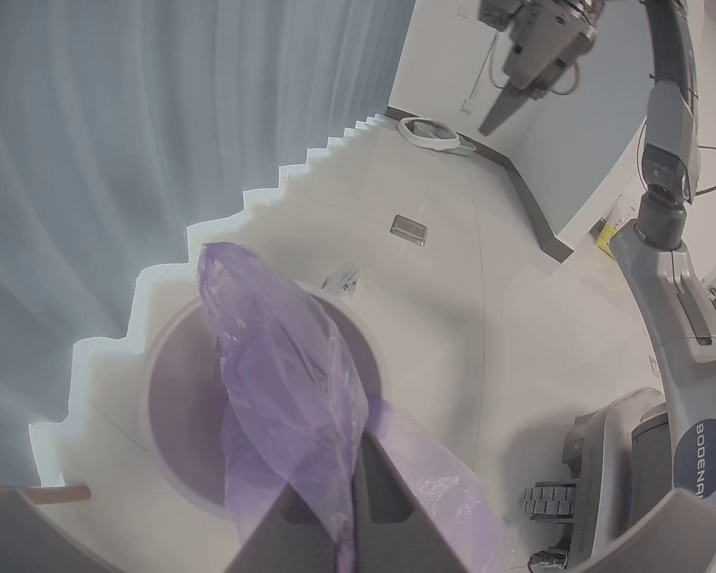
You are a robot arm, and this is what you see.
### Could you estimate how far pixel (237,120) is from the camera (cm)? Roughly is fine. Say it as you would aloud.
Forty-four centimetres.

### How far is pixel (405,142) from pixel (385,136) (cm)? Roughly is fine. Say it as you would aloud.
Twelve centimetres.

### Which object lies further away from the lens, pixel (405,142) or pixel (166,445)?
Pixel (405,142).

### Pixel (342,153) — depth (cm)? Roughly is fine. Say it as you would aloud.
One hundred three centimetres.

